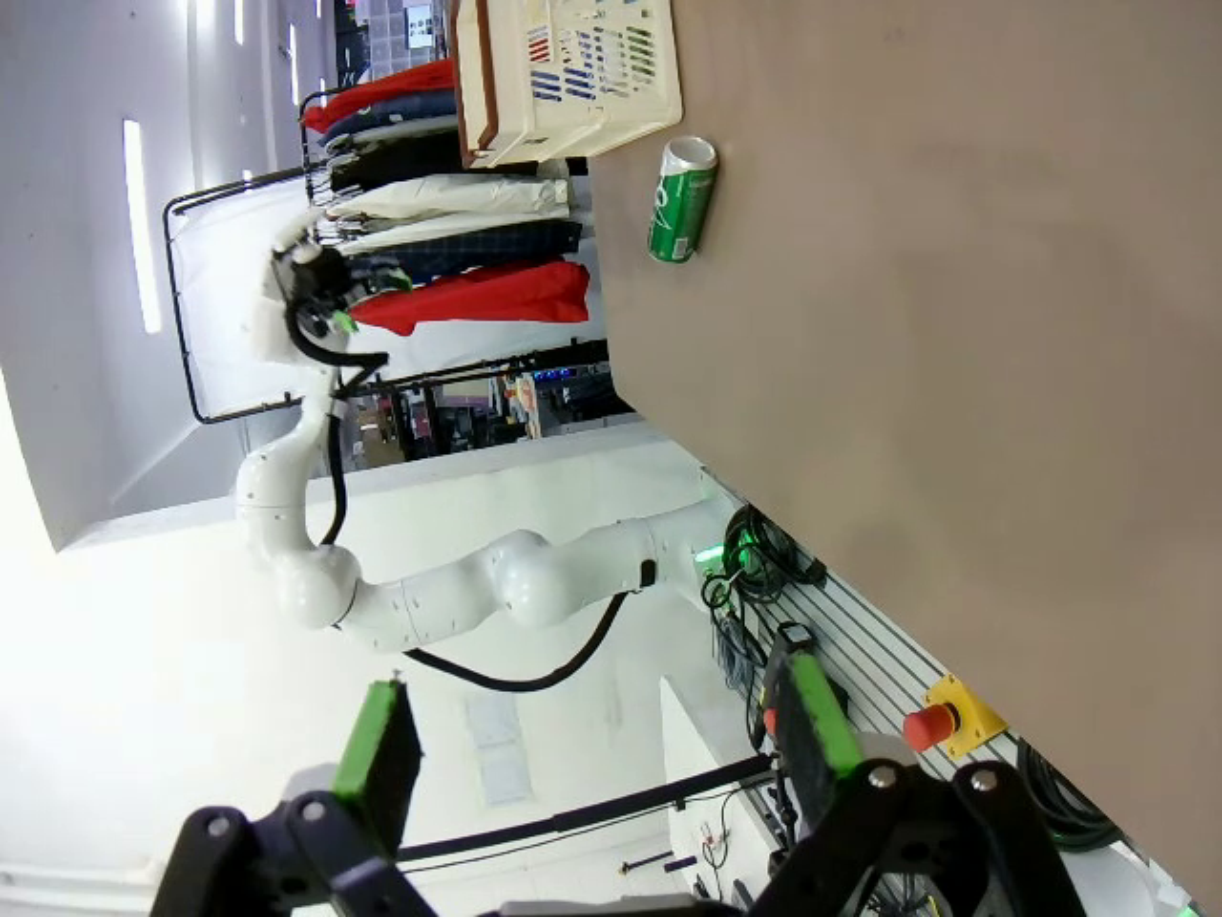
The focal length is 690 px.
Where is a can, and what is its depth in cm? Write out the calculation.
Location: (678, 195)
Opposite edges: (654, 194), (709, 205)
Size in the image = √((709 - 654)² + (205 - 194)²) = 56 px
Real size ≈ 5.5 cm
Distance from the camera = focal length × real size / size in the image = 690 × 5.5 / 56 = 67.8 cm
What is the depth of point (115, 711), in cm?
192.1
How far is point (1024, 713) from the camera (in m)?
0.352
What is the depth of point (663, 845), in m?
2.659
